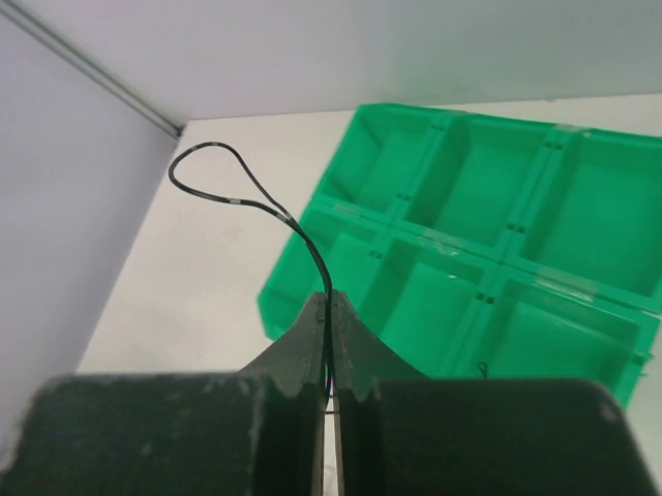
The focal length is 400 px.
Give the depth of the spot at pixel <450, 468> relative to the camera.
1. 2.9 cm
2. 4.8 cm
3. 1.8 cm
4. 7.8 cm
1
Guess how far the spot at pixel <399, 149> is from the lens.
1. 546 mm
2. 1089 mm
1
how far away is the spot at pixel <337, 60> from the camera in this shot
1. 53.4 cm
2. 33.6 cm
1
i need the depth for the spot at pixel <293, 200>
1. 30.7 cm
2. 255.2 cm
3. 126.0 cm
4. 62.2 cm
4
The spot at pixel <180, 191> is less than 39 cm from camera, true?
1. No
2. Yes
1
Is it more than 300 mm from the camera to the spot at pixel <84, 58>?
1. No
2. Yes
2
